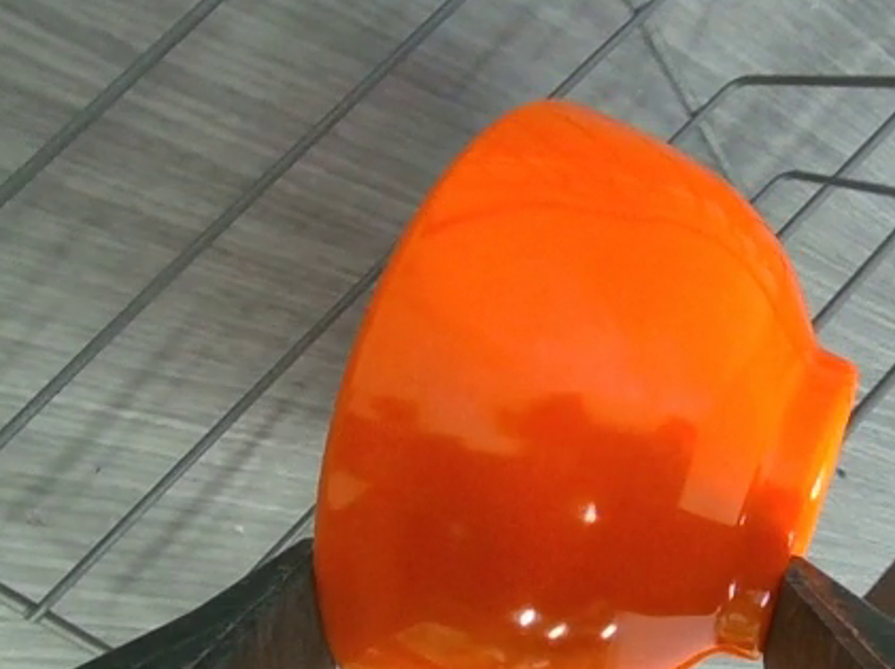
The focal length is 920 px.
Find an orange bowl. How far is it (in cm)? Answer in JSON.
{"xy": [596, 400], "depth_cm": 12.0}
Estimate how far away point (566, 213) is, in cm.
12.4
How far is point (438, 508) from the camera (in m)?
0.119
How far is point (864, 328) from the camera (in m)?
0.328
